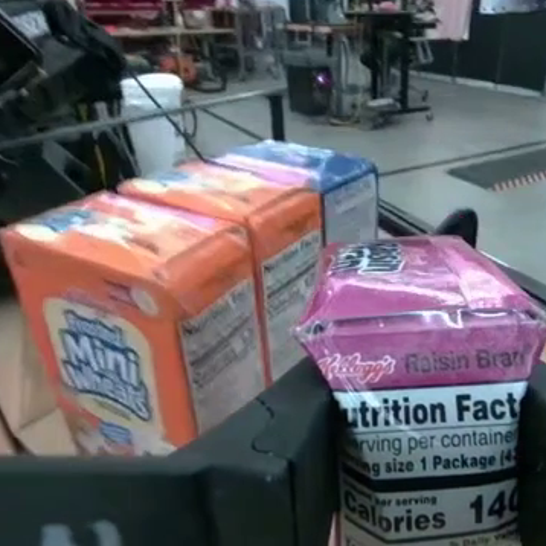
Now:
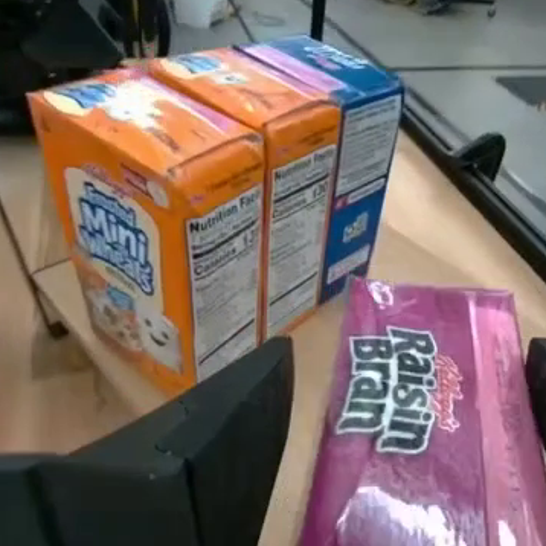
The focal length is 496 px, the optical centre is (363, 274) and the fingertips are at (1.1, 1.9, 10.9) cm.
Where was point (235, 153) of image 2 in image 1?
[220, 246]
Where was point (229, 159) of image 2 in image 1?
[215, 253]
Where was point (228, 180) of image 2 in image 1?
[216, 276]
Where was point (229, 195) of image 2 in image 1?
[220, 292]
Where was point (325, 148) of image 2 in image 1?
[310, 234]
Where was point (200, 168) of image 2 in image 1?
[186, 266]
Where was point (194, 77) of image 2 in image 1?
[167, 189]
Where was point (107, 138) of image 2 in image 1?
[85, 255]
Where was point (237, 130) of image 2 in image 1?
[218, 225]
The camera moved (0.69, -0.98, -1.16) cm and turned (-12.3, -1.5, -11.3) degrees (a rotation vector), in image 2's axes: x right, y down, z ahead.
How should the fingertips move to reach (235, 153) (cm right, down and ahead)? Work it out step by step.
In image 1: (220, 246)
Lens distortion: small
With the camera's turn undone = (220, 246) rotated by (12.3, 1.5, 11.3) degrees = (247, 110)
Shift in y = 110 − 153 = -43 px
Pixels from centre = 110 − 274 = -164 px
Depth = (focal length × move down − pixels from centre × move ahead) / shift = (496 × (-0.98) − (-164) × (-1.16)) / (-43) = (-486.08 − 190.24) / (-43) = -676.32 / (-43) = 15.7 cm
Right of the camera = (x − centre x) × depth / focal length = (235 − 363) × 15.7 / 496 = -4.1 cm
Down from the camera = (y − centre y) × depth / focal length = (153 − 274) × 15.7 / 496 = -3.8 cm
From the fingertips = (right, down, depth) − fingertips = (-4.1, -3.8, 15.7) − (1.1, 1.9, 10.9) = (-5.2, -5.7, 4.8) cm
Between the fingers? no
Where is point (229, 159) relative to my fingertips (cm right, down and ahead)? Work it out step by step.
In image 1: (215, 253)
Lens distortion: small
With the camera's turn undone = (215, 253) rotated by (12.3, 1.5, 11.3) degrees = (241, 116)
Shift in y = 116 − 159 = -43 px
Pixels from centre = 116 − 274 = -158 px
Depth = (focal length × move down − pixels from centre × move ahead) / shift = (496 × (-0.98) − (-158) × (-1.16)) / (-43) = (-486.08 − 183.28) / (-43) = -669.36 / (-43) = 15.6 cm
Right of the camera = (x − centre x) × depth / focal length = (229 − 363) × 15.6 / 496 = -4.2 cm
Down from the camera = (y − centre y) × depth / focal length = (159 − 274) × 15.6 / 496 = -3.6 cm
From the fingertips = (right, down, depth) − fingertips = (-4.2, -3.6, 15.6) − (1.1, 1.9, 10.9) = (-5.3, -5.5, 4.7) cm
Between the fingers? no
